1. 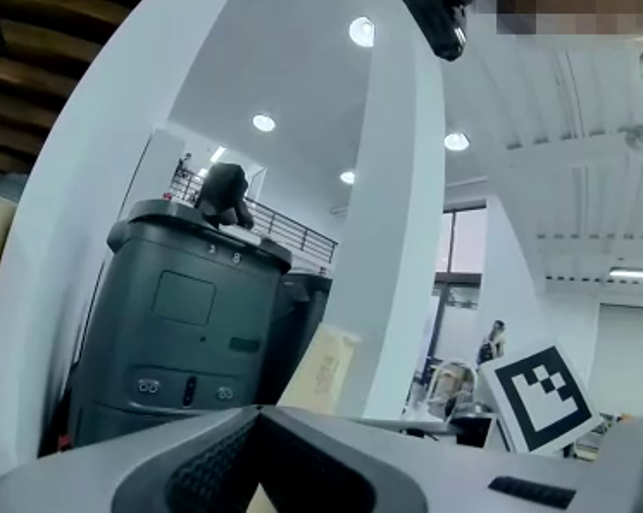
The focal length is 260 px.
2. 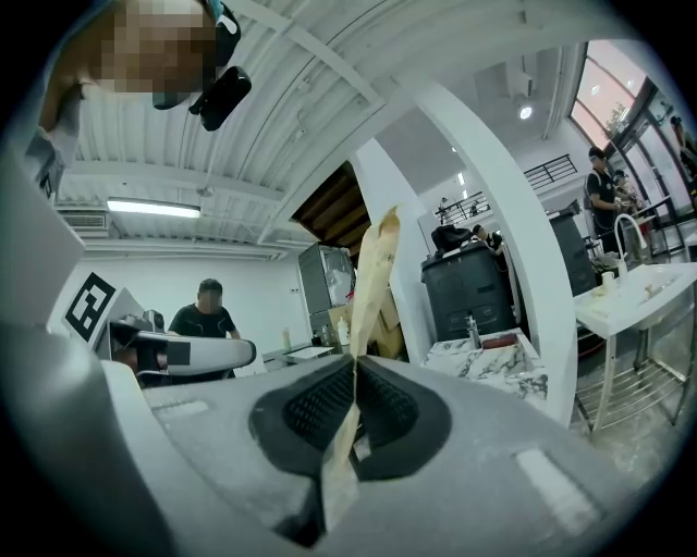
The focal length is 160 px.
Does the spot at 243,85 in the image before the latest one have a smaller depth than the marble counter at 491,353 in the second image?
no
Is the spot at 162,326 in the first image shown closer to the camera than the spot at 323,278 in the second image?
yes
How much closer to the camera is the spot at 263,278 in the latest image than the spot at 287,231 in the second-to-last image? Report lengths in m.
4.22 metres
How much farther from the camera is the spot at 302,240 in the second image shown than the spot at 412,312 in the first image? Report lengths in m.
2.60 metres
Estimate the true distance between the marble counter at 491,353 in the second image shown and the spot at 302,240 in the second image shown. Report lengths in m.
3.41 metres
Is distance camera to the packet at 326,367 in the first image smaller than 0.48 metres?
yes
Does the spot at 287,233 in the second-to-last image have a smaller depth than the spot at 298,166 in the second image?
no
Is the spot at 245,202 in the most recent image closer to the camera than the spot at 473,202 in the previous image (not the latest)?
yes
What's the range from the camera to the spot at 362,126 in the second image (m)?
1.24 metres
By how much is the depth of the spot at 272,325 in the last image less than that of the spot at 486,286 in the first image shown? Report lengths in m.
2.33 metres
